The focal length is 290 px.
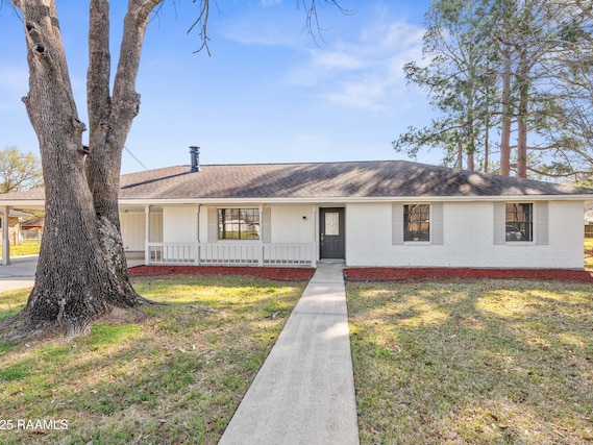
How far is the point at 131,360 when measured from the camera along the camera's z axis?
375 centimetres

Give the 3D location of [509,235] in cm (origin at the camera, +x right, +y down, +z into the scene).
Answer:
(767, 45, 1021)

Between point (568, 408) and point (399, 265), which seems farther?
point (399, 265)

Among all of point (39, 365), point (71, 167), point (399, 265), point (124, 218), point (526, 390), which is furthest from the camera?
point (124, 218)

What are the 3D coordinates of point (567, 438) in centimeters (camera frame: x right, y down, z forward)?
(221, 175, 228)

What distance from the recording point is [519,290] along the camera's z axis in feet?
24.1

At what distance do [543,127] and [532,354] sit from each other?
9.78 metres

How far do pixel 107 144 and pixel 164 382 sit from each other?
421 cm

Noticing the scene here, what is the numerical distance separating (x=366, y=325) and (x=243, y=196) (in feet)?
23.8

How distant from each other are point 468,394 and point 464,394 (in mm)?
42

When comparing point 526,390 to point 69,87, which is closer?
point 526,390

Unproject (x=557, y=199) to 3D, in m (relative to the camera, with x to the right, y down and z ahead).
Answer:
(8.91, -0.78, 9.61)

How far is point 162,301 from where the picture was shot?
21.1 feet

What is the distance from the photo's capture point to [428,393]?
2945 millimetres

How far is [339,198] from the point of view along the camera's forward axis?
34.0 feet

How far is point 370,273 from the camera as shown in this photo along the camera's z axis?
9.43 metres

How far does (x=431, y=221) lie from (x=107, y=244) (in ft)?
31.7

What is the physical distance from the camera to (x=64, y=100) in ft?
15.4

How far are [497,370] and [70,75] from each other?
762cm

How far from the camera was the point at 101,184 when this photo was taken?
17.3 feet

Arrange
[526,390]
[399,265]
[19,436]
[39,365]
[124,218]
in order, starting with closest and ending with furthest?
[19,436], [526,390], [39,365], [399,265], [124,218]

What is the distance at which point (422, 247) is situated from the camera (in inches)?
414

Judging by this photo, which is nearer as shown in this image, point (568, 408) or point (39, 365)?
point (568, 408)
